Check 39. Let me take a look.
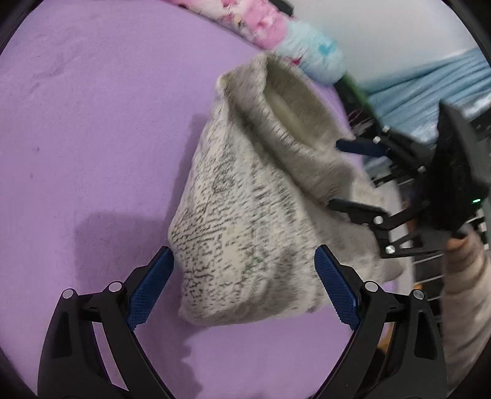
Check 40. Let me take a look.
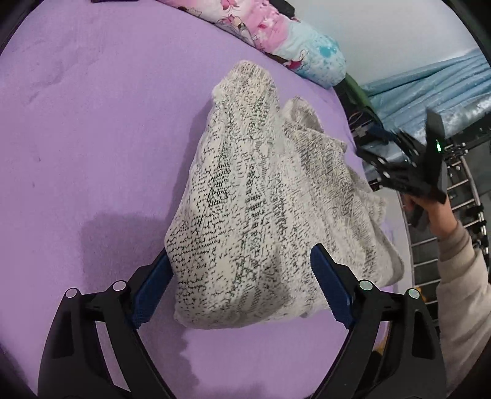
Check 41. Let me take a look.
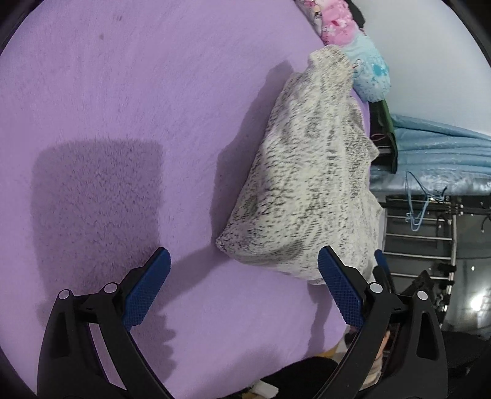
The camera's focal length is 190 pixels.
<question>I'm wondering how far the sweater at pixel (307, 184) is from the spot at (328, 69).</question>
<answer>Best guess: 158 millimetres.</answer>
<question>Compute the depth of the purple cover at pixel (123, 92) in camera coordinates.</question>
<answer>101 millimetres.</answer>
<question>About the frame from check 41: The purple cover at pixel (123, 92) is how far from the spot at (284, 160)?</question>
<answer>approx 126 millimetres</answer>
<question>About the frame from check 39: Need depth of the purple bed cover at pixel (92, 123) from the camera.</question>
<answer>It's about 148 millimetres away.</answer>
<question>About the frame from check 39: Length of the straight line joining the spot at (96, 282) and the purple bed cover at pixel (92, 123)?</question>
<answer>approx 164 millimetres</answer>
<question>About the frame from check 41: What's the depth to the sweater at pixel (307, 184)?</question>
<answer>127 millimetres.</answer>
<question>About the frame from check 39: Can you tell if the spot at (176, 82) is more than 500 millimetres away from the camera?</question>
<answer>No.</answer>
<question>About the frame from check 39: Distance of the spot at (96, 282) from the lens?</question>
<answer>119 millimetres or so.</answer>
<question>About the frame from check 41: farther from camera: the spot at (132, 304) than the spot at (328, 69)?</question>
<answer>No.</answer>
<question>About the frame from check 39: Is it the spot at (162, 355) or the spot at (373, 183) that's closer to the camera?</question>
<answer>The spot at (162, 355) is closer to the camera.</answer>
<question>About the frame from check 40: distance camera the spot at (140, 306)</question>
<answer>That's 65 millimetres.</answer>
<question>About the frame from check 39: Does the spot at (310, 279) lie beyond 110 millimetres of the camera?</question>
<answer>Yes.</answer>
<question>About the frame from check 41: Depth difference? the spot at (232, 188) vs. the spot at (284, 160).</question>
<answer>About 54 millimetres further away.</answer>
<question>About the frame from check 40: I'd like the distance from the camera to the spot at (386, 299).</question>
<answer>57 millimetres, roughly.</answer>
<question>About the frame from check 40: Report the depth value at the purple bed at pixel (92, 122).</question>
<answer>Roughly 158 millimetres from the viewpoint.</answer>
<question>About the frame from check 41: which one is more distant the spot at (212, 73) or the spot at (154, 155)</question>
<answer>Probably the spot at (212, 73).</answer>
